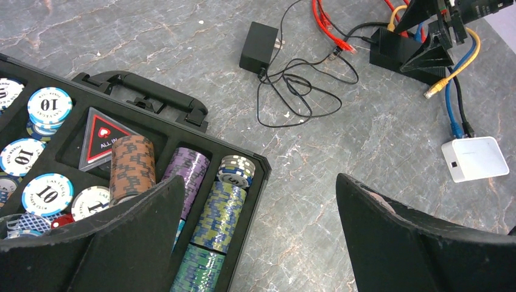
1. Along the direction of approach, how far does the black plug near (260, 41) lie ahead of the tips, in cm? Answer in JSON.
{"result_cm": 29.4}
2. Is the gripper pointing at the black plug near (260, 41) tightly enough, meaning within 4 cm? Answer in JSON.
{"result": false}
